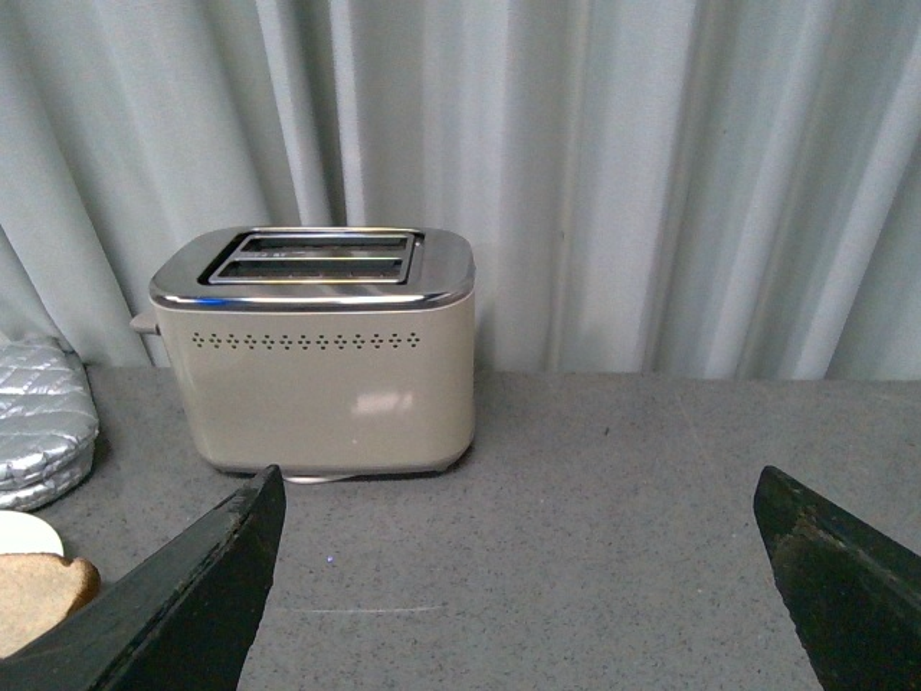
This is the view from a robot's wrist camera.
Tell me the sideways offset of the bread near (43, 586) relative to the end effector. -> Left by 289 millimetres.
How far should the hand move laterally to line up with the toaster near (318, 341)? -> Left by 113 millimetres.
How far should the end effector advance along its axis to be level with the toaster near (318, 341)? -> 291 millimetres.
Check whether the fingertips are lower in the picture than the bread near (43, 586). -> No.
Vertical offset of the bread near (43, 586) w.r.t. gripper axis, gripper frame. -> Down by 257 millimetres.
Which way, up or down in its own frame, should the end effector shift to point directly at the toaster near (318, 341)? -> Down.
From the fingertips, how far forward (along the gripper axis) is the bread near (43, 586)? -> 174 millimetres.
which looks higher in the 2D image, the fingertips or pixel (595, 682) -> The fingertips.
